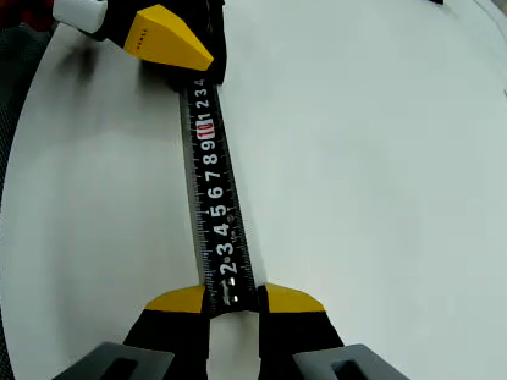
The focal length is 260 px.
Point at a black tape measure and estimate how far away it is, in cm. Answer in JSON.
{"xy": [216, 219], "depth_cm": 12.0}
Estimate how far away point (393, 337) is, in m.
0.11
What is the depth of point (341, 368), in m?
0.05
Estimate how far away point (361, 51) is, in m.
0.20
